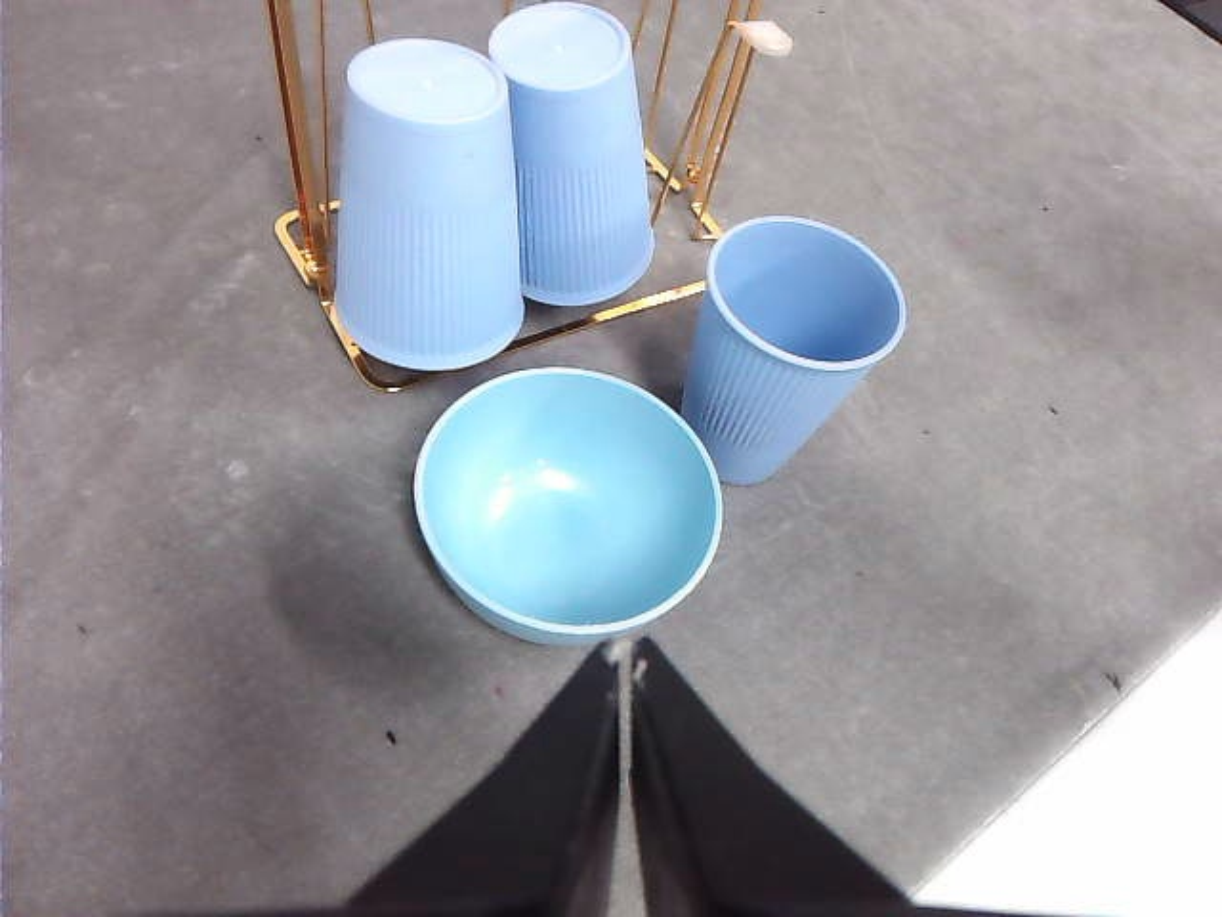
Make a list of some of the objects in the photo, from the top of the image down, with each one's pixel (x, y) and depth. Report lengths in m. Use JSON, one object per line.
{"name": "gold wire rack", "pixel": [306, 232], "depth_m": 0.406}
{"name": "blue plastic cup", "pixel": [587, 234], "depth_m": 0.384}
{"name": "blue plastic cup", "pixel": [428, 266], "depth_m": 0.336}
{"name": "blue plastic cup", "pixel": [795, 312], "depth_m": 0.398}
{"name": "light blue bowl", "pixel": [558, 505], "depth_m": 0.386}

